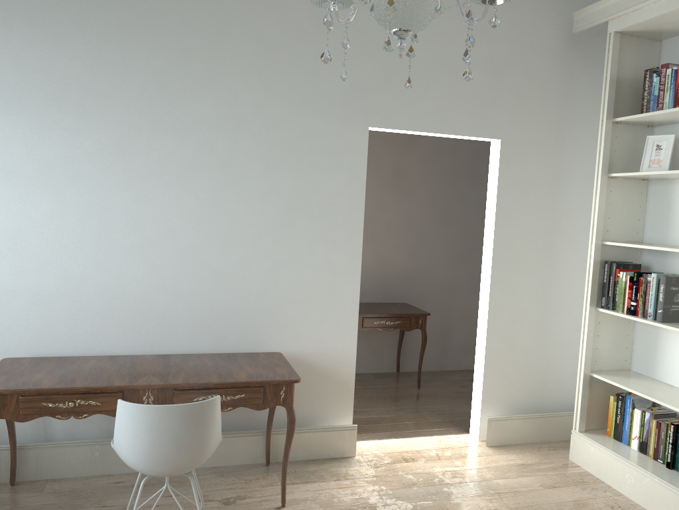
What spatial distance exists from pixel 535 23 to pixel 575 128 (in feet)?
2.41

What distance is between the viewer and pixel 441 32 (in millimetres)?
3608

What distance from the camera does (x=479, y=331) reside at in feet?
13.1

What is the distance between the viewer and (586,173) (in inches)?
158

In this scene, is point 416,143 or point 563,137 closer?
point 563,137

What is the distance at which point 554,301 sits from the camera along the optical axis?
4.03 meters

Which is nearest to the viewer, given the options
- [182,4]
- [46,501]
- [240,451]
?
[46,501]

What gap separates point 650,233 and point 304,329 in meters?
2.22

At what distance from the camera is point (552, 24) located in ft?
12.5

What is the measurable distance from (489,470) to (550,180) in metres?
1.90

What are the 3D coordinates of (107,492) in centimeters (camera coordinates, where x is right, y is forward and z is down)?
(-119, 301, 121)

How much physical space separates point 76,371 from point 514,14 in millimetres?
3293

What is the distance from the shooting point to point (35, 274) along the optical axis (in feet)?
10.1

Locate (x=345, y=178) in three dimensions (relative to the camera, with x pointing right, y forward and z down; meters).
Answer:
(0.04, 3.52, -0.46)

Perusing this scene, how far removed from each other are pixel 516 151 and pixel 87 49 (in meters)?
2.62

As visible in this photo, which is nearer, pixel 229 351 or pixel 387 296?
pixel 229 351

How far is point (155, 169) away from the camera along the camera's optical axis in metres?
3.21

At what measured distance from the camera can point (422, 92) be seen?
3.61 m

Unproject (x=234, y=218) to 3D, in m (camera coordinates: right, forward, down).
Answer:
(-0.60, 3.35, -0.21)

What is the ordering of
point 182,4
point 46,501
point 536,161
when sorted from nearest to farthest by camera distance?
point 46,501, point 182,4, point 536,161

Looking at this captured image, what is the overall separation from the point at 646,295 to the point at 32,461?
11.3ft

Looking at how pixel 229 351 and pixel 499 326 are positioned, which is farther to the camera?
pixel 499 326

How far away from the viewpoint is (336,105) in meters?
3.46
